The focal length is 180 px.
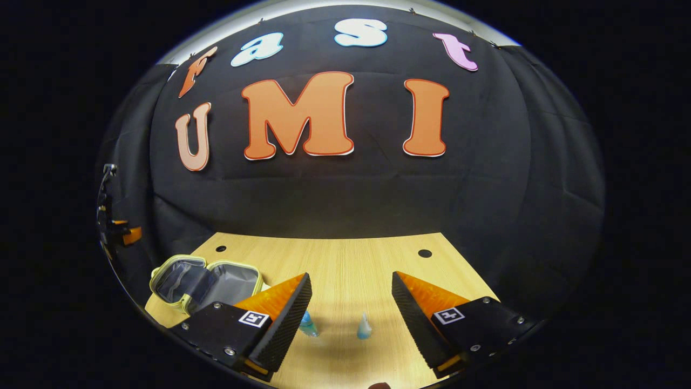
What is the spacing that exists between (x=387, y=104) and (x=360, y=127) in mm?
125

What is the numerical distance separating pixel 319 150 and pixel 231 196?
421mm

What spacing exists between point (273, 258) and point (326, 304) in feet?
0.983

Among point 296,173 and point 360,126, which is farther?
point 296,173

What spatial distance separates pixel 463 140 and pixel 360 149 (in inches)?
15.78

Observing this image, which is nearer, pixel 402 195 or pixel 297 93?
pixel 297 93

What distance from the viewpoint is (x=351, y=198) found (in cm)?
61.3

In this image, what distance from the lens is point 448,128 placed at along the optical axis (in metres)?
0.492

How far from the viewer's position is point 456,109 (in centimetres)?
45.6

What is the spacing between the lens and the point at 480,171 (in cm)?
56.2

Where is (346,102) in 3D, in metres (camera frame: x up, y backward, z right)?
(0.330, -0.452, 0.000)

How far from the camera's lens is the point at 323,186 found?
586 millimetres

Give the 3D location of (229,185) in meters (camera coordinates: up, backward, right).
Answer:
(0.062, -0.569, -0.458)

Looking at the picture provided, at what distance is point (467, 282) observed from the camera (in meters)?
0.403

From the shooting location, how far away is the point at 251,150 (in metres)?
0.505

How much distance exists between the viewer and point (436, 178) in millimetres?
580

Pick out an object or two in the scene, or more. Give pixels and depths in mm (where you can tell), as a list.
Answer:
- small suitcase (208, 281)
- black cloth wall (351, 189): 595 mm
- wooden table (351, 270): 535 mm
